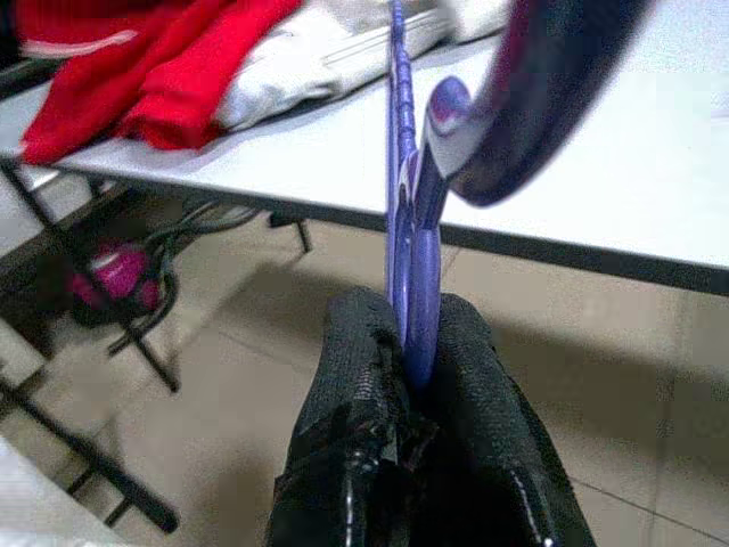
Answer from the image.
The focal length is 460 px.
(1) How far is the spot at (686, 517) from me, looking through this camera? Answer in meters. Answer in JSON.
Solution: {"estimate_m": 0.724}
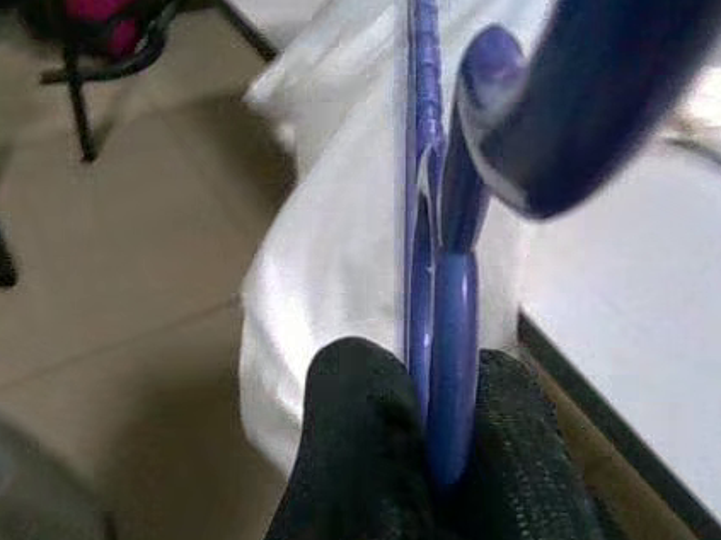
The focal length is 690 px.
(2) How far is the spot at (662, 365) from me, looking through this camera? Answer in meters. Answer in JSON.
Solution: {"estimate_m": 0.284}
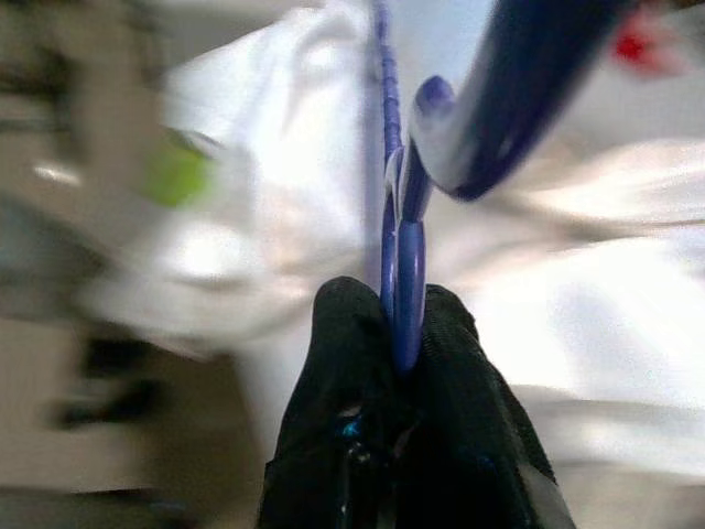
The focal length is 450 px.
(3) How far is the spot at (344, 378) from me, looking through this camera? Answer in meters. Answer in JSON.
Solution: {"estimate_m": 0.063}
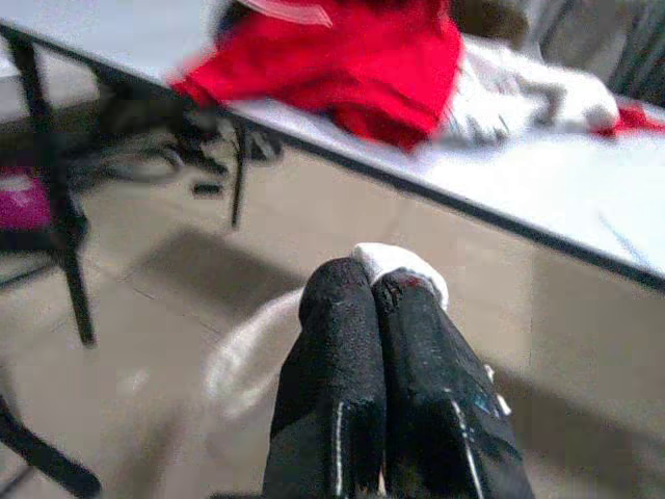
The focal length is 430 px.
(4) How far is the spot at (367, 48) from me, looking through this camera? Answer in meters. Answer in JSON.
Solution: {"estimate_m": 0.437}
